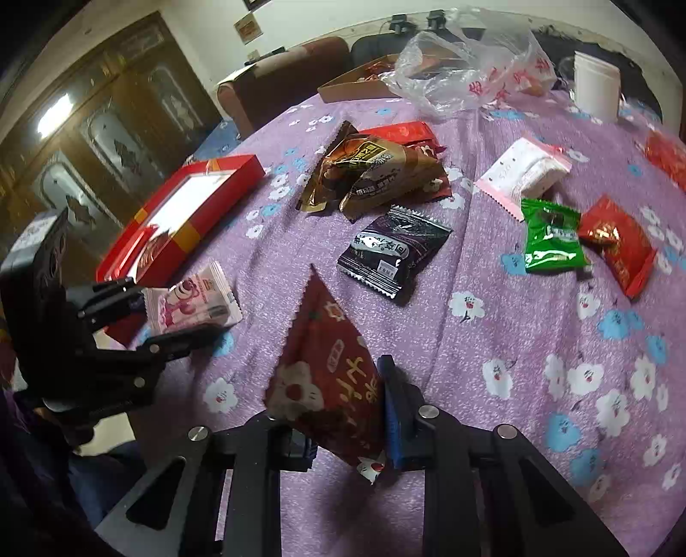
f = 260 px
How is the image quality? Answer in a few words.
Slightly soft and grainy, dark corners

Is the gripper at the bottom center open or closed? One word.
Closed

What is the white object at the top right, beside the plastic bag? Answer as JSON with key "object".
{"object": "white cup-shaped container"}

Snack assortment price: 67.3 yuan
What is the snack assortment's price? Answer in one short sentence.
The snack assortment costs 67.3 yuan.

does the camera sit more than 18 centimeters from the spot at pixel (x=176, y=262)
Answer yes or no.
yes

